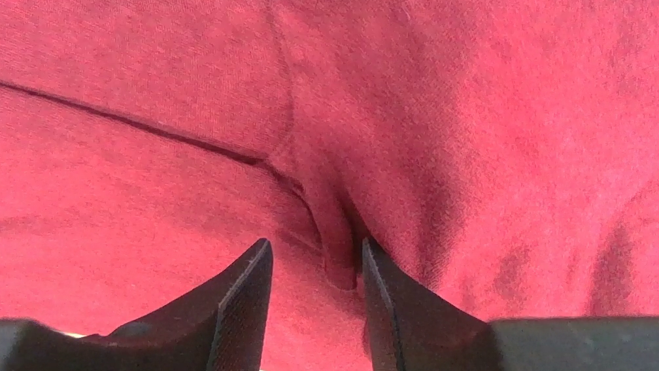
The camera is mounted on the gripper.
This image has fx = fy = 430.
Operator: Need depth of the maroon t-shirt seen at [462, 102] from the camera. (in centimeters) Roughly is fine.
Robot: 13
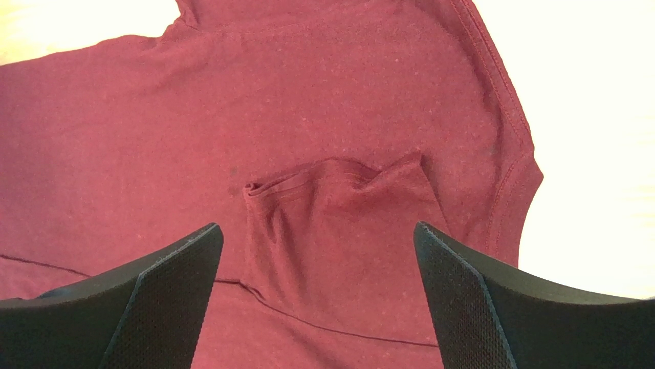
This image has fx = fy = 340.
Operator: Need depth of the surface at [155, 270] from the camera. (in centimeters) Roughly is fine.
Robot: 9
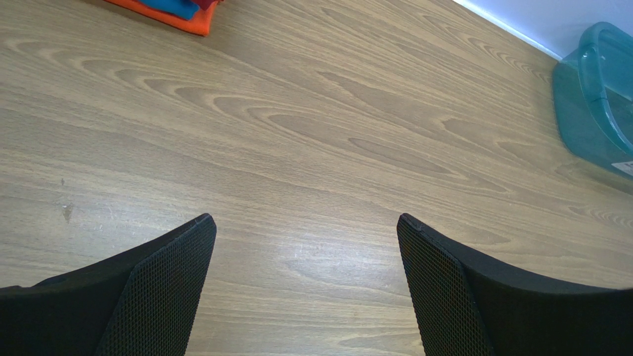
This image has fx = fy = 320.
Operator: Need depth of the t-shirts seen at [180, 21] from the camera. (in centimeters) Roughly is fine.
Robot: 31
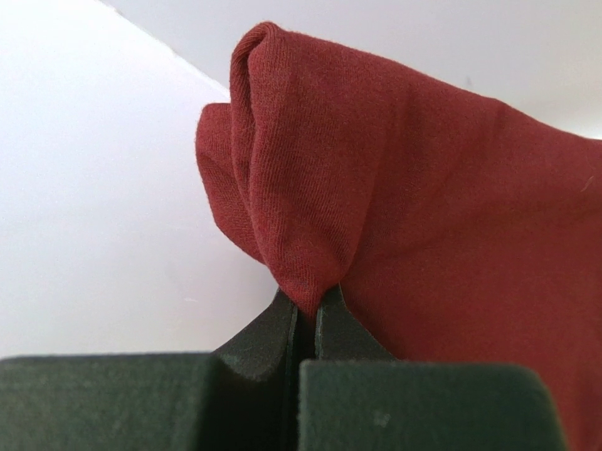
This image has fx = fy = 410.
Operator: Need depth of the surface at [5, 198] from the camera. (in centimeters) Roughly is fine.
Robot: 28
